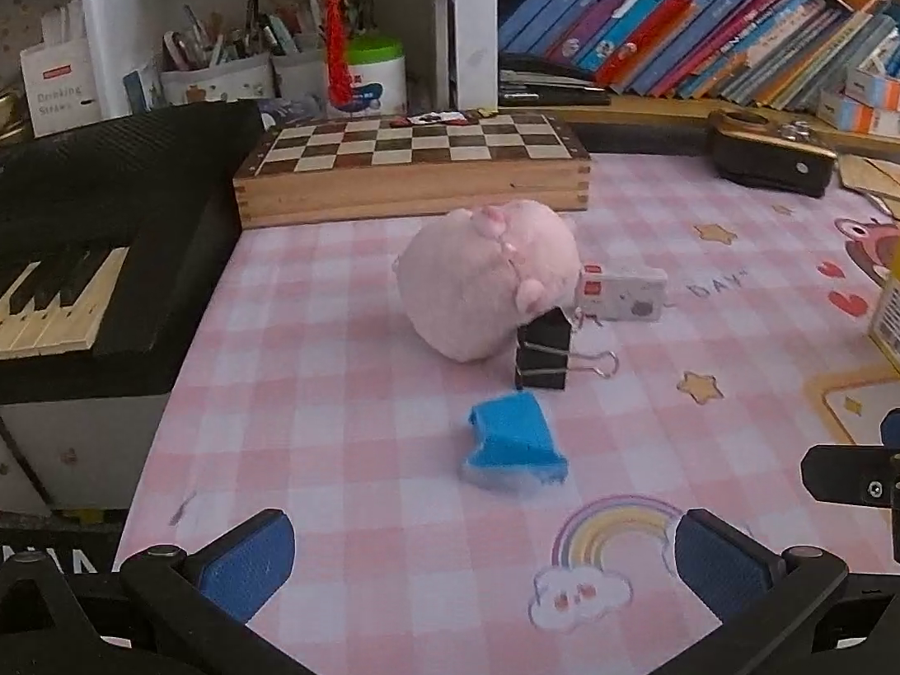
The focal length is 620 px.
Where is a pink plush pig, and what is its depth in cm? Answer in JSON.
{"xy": [486, 283], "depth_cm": 27.9}
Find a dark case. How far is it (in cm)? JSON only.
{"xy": [773, 160], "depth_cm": 53.6}
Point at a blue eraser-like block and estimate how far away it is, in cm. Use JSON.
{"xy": [511, 442], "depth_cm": 26.5}
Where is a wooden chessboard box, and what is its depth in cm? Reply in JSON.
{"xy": [414, 168], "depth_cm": 46.0}
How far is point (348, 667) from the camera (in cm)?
20.7
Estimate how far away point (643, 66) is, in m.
0.637
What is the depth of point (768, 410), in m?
0.314
